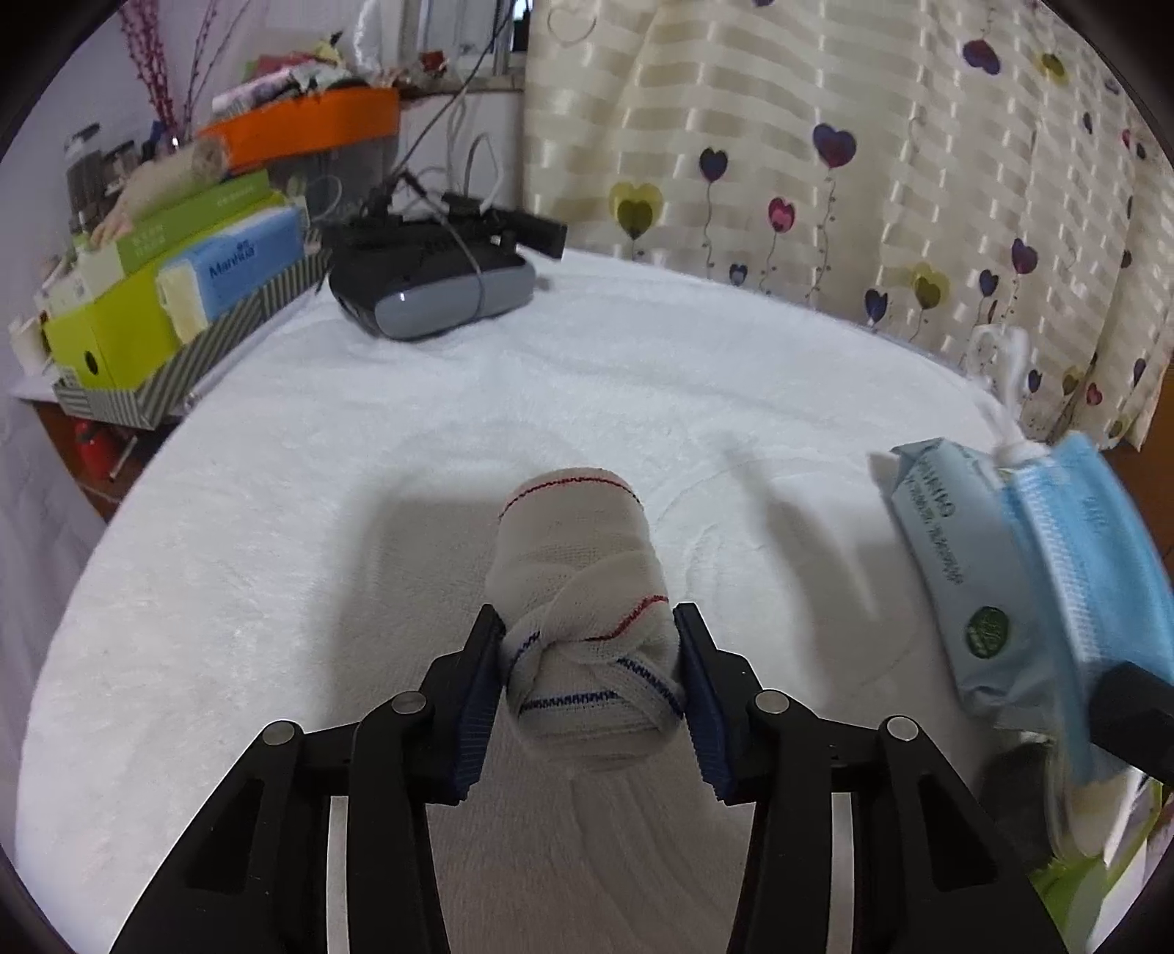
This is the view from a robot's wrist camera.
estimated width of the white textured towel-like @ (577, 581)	0.037 m.
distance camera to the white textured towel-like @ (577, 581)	0.097 m.
